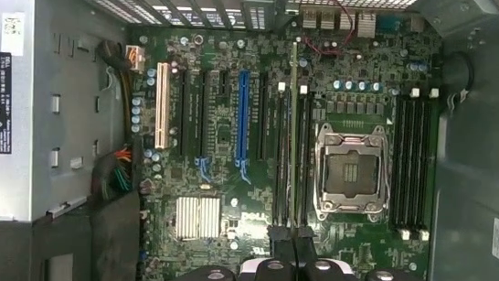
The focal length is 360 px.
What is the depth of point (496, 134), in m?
0.28
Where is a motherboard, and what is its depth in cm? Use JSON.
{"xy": [304, 125], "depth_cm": 37.5}
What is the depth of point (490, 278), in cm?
27.9
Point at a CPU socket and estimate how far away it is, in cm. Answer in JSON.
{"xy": [351, 182], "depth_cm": 37.8}
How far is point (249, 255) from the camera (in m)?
0.38
